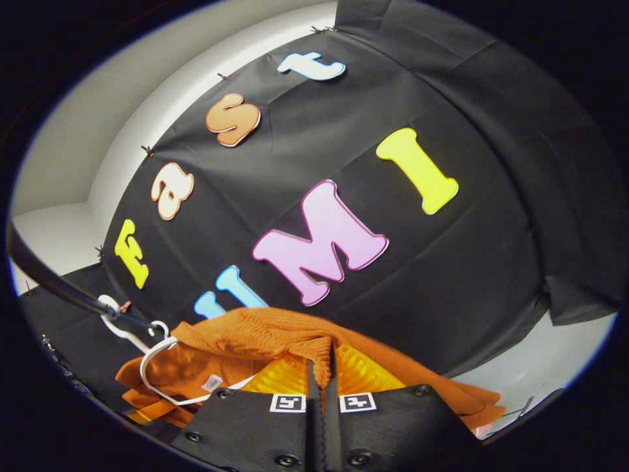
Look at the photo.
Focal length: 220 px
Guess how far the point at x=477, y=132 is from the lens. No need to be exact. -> Approximately 0.49 m.
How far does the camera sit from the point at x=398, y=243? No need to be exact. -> Approximately 0.56 m.
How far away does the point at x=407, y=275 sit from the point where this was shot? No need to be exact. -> Approximately 0.57 m.
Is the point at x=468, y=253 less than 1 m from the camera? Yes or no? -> Yes.
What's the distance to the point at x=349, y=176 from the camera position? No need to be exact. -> Approximately 0.57 m.
